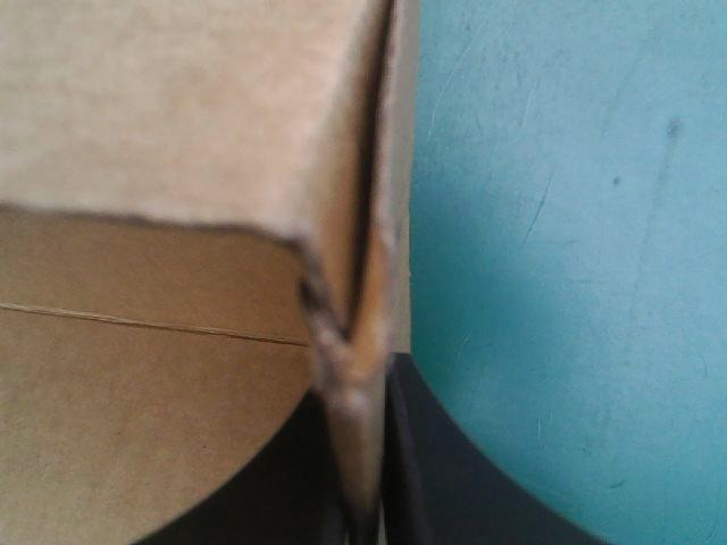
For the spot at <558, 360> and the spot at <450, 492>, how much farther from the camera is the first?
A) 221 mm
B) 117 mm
A
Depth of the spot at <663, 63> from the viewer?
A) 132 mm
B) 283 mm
B
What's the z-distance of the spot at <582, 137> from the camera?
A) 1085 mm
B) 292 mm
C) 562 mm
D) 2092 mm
B
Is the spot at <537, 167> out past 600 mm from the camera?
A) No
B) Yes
A
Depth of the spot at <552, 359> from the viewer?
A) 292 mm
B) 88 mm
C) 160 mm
A
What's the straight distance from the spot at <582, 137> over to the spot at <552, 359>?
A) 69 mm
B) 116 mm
B
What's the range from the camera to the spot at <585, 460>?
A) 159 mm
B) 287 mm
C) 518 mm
B
